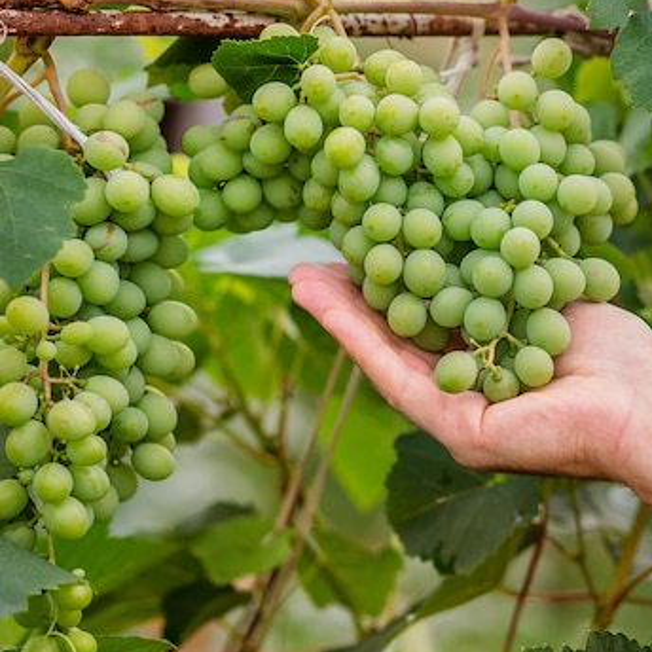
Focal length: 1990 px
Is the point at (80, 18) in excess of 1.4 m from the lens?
no
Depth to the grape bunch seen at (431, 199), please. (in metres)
0.879 m
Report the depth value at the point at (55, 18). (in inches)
34.2 in
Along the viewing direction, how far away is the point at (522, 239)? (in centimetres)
84.9 cm
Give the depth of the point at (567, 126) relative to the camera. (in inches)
35.4 in
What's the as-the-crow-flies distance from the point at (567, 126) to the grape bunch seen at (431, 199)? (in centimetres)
7.3 cm
